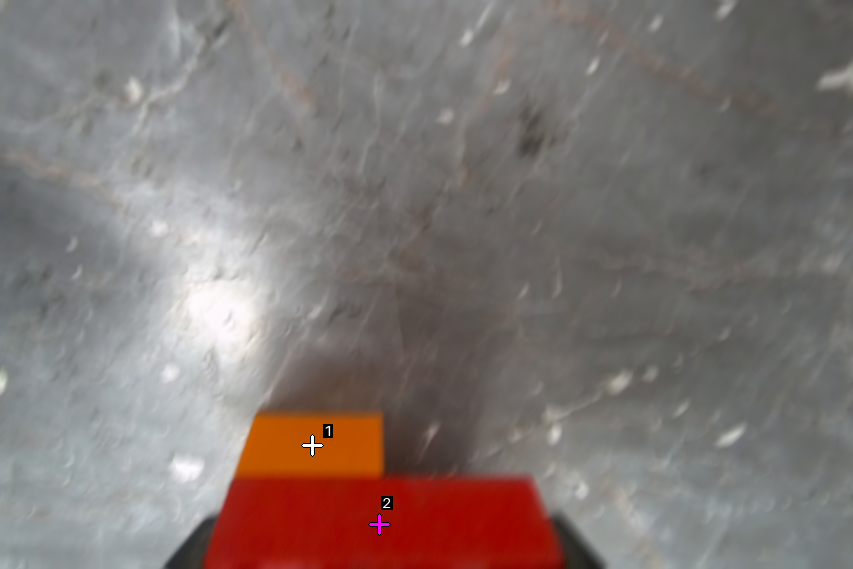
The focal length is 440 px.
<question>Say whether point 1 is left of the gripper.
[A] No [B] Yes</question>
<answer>B</answer>
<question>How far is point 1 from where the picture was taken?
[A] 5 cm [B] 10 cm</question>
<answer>B</answer>
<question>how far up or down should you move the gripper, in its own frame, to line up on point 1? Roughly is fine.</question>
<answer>Up 1 cm</answer>
